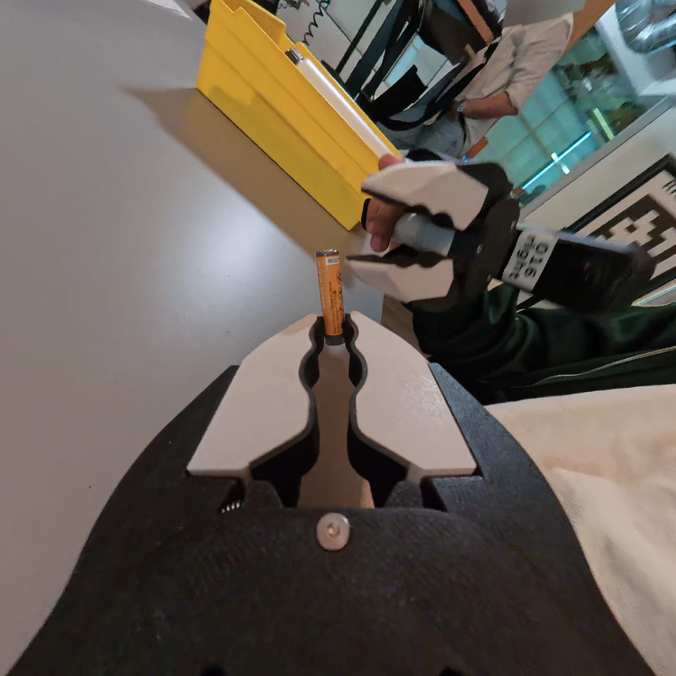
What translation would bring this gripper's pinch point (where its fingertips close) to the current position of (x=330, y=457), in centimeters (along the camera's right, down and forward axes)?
(-0.4, 9.3, 5.3)

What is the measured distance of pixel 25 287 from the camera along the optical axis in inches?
5.38

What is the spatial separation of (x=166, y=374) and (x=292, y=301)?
12.9 cm

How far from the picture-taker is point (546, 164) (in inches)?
175.13

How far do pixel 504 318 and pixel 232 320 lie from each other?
13.68 inches

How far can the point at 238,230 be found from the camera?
0.875 ft

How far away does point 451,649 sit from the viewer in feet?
0.125

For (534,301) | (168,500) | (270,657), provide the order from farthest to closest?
(534,301), (168,500), (270,657)

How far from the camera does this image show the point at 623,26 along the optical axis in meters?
2.589

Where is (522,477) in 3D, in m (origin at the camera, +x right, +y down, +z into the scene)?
(0.040, 0.031, 0.062)

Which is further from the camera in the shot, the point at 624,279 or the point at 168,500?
the point at 624,279

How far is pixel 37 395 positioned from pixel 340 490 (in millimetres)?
165

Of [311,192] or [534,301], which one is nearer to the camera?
[311,192]

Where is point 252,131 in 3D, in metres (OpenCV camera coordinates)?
(-0.114, -0.276, 0.379)

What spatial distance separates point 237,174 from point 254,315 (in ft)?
0.652

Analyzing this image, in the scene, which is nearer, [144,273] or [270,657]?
[270,657]

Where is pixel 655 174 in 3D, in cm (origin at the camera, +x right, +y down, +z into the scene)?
(74.8, -38.6, 66.9)

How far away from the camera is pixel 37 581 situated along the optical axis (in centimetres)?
9.5

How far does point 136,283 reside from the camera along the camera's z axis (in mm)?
174

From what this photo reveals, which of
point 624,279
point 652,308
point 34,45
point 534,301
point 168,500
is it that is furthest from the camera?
point 534,301

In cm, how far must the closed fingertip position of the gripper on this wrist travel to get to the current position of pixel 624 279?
16.5

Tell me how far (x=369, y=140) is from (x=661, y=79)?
4.697 m

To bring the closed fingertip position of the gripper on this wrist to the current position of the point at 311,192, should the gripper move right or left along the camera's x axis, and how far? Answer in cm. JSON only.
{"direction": "left", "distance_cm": 3.7}

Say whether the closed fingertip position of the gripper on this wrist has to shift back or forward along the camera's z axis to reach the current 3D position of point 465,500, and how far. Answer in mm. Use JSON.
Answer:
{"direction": "back", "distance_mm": 86}

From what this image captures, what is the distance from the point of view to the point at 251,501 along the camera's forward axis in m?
0.057

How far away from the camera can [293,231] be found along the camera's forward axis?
33.3cm

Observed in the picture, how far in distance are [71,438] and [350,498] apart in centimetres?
15.5
